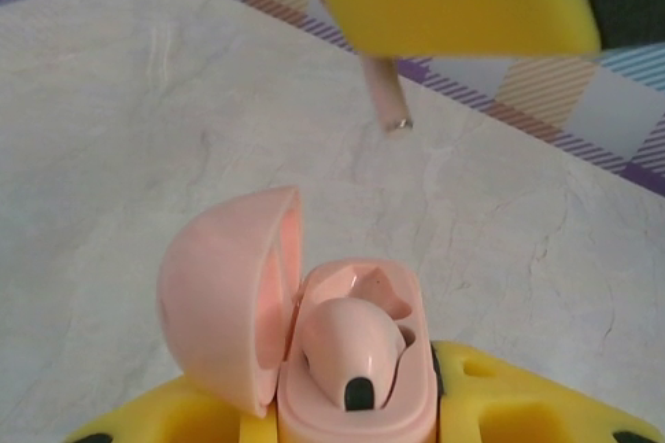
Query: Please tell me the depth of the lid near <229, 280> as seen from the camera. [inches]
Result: 2.5
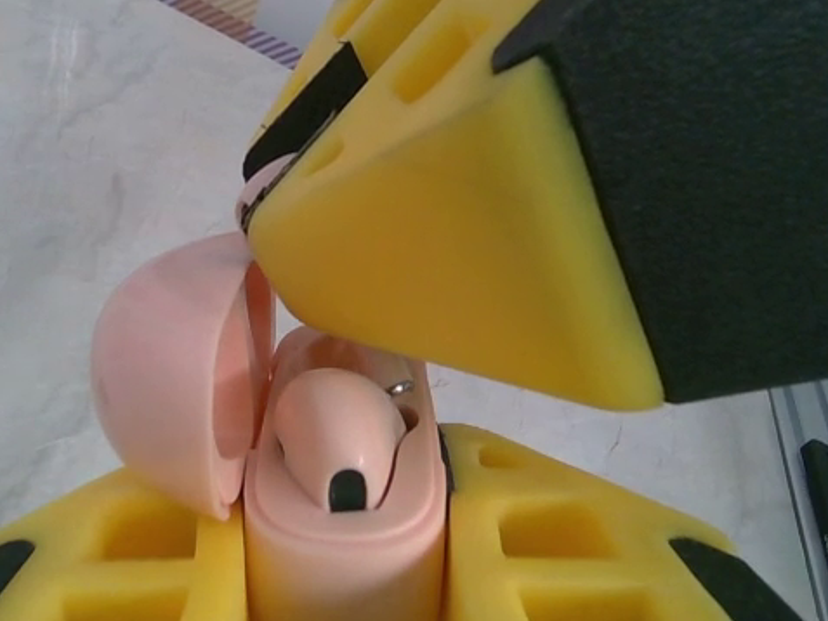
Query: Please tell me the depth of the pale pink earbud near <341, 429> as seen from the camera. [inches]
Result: 2.5
